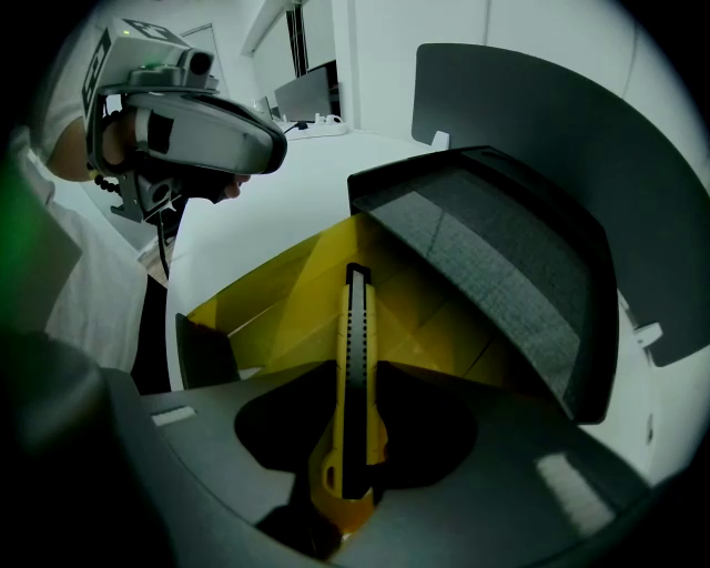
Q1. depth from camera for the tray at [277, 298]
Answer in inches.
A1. 5.5 inches.

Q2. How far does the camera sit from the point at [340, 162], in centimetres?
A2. 30.2 centimetres.

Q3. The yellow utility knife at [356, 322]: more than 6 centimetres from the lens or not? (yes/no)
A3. Yes.

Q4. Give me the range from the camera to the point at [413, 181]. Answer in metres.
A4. 0.134 metres.

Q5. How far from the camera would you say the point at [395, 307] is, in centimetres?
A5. 13.2 centimetres.

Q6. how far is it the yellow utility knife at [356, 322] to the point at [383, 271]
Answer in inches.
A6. 2.2 inches.

